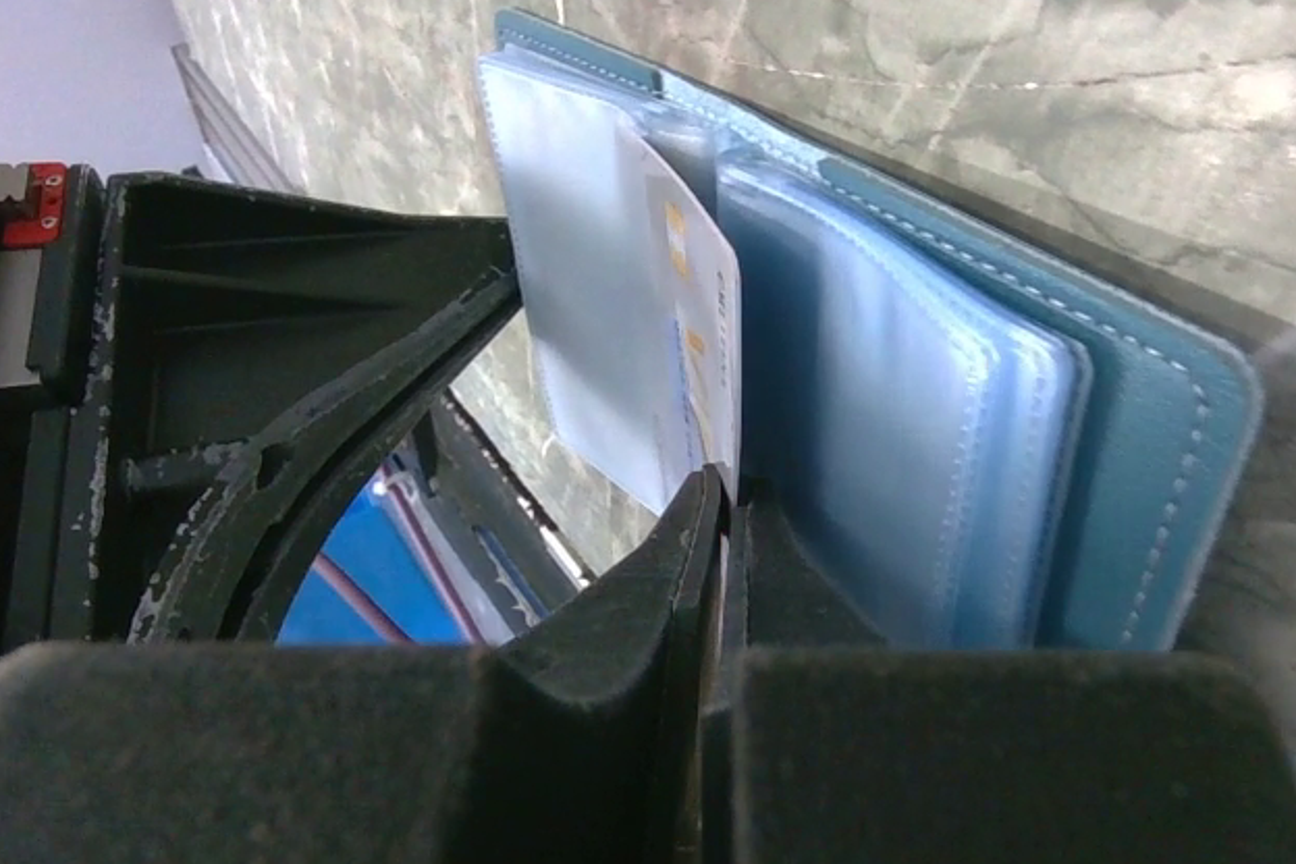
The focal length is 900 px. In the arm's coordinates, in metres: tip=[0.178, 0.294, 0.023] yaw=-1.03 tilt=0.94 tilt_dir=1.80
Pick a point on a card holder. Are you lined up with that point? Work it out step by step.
Card holder: pixel (1170, 385)
Going straight down, the gripper lands at: (797, 460)
Offset right in the image ≈ 0.060 m
Offset up in the image ≈ 0.051 m
Image right, in the arm's axes = (cos(yaw), sin(yaw)) = (cos(-1.03), sin(-1.03)) = (0.515, -0.857)
Image up, in the arm's axes = (-sin(yaw), cos(yaw)) = (0.857, 0.515)
Move = offset right * image right + offset up * image up = 0.060 * (0.515, -0.857) + 0.051 * (0.857, 0.515) = (0.075, -0.025) m
New position = tip + move = (0.178, 0.294) + (0.075, -0.025) = (0.253, 0.269) m
Length of the move = sqrt(0.075^2 + (-0.025)^2) = 0.079 m
Lined up (within 0.02 m)? 0.079 >= 0.02, so no
